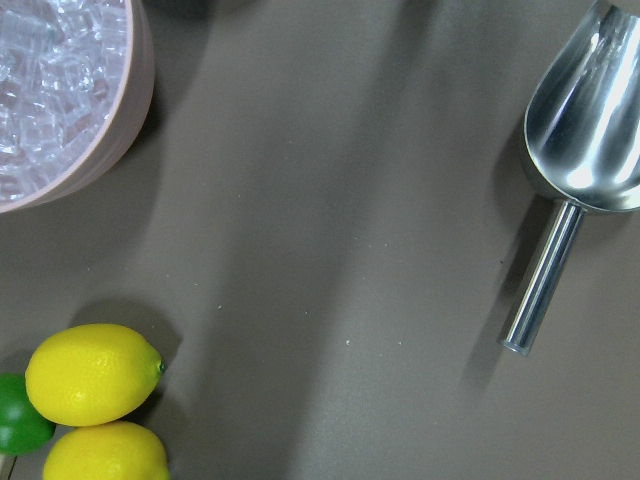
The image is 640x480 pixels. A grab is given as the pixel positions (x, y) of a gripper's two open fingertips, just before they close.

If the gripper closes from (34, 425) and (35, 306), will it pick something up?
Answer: No

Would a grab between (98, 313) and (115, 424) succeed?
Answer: Yes

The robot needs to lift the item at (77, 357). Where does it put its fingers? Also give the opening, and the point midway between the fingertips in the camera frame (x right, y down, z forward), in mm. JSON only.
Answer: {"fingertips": [[102, 430], [103, 309]], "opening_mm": 85, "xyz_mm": [-152, 92, 322]}

